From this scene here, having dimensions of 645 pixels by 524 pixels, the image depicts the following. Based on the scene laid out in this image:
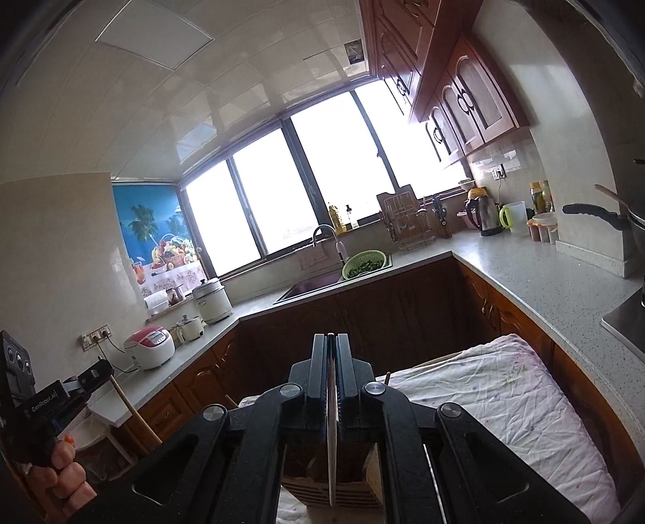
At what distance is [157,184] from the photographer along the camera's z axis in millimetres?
1957

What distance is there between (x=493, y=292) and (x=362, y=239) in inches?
47.40

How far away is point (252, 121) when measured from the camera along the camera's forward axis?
1860 millimetres

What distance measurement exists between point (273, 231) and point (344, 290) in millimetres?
1143

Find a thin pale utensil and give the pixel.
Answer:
(331, 464)

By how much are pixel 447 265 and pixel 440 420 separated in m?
1.332

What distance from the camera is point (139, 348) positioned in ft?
3.395

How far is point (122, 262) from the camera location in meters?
1.347

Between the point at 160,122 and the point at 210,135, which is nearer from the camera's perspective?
the point at 160,122

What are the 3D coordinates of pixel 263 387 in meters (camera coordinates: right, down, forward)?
(-0.464, 0.808, 1.639)

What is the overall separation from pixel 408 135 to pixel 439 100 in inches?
29.97

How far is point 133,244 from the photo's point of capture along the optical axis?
5.169 feet

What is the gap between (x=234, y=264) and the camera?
2.415m

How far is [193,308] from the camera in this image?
188.7cm

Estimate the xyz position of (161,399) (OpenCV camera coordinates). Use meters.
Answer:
(-0.787, 0.583, 0.873)

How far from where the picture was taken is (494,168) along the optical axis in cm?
127.5

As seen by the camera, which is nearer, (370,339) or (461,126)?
(461,126)

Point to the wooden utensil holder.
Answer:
[347,490]

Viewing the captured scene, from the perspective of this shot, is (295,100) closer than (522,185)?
No
